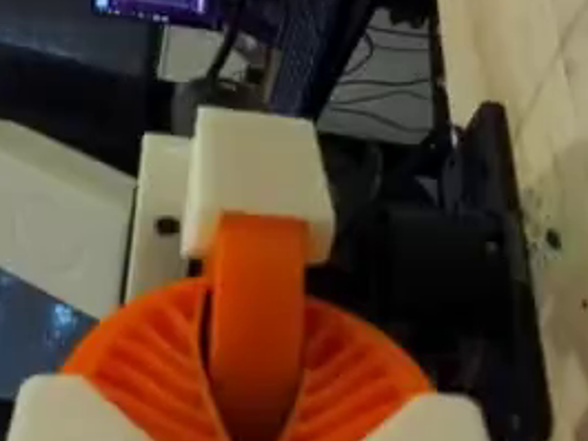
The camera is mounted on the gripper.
| est. distance the surface at (566, 284) to the surface at (524, 80) | 13 cm |
| the surface at (178, 419) camera distance | 13 cm |
| estimated depth of the surface at (524, 80) | 45 cm |
| depth margin the surface at (566, 284) over the surface at (123, 122) | 5 cm |
| estimated depth of the surface at (25, 353) | 221 cm |
| camera-nearest of the surface at (362, 69) and the surface at (518, 156) | The surface at (518, 156) |
